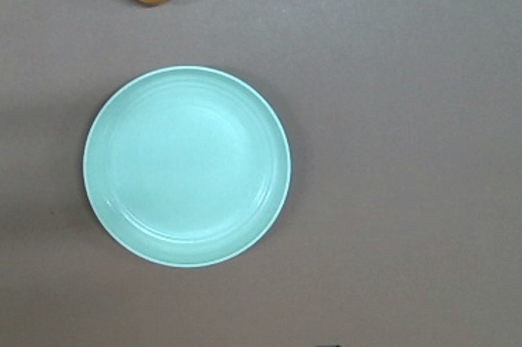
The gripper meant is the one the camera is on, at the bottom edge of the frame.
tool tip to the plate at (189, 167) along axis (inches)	14.9
